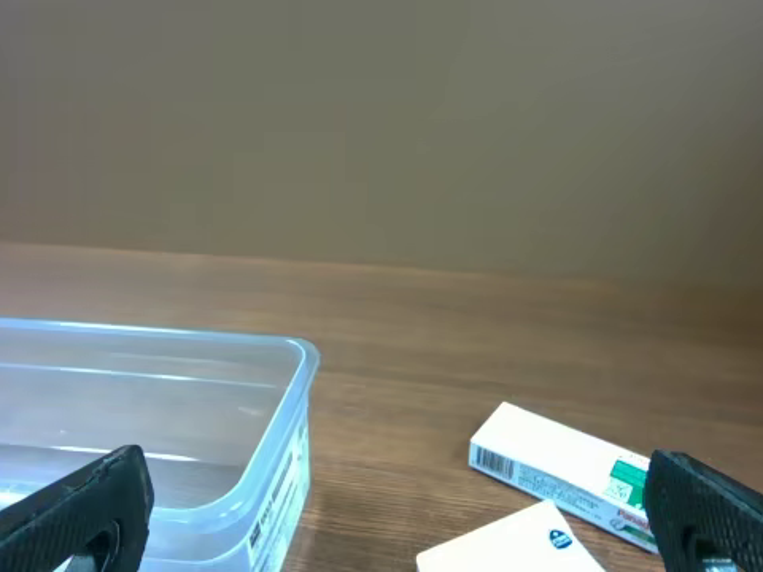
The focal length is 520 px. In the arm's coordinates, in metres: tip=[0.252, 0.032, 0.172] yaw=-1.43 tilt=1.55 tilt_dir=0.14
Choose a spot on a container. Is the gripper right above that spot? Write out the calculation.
Container: pixel (37, 394)
Spot straight below the gripper: below the image
Offset right in the image ≈ -0.243 m
Offset up in the image ≈ 0.197 m
Image right, in the arm's axes = (cos(yaw), sin(yaw)) = (cos(-1.43), sin(-1.43)) = (0.140, -0.990)
Image up, in the arm's axes = (-sin(yaw), cos(yaw)) = (0.990, 0.140)
Move = offset right · image right + offset up · image up = -0.243 · (0.140, -0.990) + 0.197 · (0.990, 0.140) = (0.161, 0.268) m
Target = tip + move = (0.252, 0.032) + (0.161, 0.268) = (0.413, 0.300) m
Length of the move = √(0.161² + 0.268²) = 0.313 m
Lined up (within 0.02 m)? 0.313 ≥ 0.02, so no
